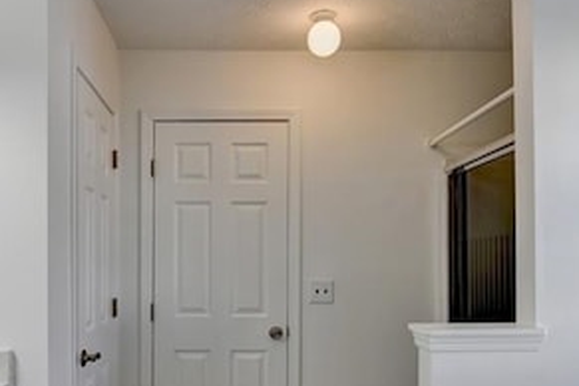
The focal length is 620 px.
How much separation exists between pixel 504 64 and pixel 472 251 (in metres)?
1.08

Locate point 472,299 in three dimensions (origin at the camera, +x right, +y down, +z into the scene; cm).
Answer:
(83, 50, 294)

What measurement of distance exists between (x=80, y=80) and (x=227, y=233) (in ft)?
3.84

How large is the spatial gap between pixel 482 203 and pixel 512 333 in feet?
3.06

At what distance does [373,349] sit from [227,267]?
0.85 metres

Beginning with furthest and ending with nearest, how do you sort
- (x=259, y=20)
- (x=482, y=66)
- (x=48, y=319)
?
1. (x=482, y=66)
2. (x=259, y=20)
3. (x=48, y=319)

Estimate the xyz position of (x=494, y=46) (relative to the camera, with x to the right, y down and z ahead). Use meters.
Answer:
(1.02, -0.73, 3.37)

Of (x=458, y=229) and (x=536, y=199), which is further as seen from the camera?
(x=458, y=229)

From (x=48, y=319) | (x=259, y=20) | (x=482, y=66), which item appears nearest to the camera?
(x=48, y=319)

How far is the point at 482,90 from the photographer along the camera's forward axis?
3.41 meters

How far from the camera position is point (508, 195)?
8.68 feet

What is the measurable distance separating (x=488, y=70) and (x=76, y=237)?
2.31 m

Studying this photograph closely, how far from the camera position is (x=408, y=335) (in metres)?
3.22

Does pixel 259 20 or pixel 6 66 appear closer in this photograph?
pixel 6 66

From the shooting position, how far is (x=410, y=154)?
3.31m

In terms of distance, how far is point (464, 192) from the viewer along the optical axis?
310 centimetres

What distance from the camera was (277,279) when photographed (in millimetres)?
3177

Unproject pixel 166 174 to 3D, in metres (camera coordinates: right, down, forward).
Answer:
(-0.64, -0.09, 3.16)

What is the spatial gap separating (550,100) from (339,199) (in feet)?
4.13

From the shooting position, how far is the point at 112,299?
2853 mm

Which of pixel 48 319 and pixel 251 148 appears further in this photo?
pixel 251 148

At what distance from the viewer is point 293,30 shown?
118 inches

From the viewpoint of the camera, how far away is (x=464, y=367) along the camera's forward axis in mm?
2072
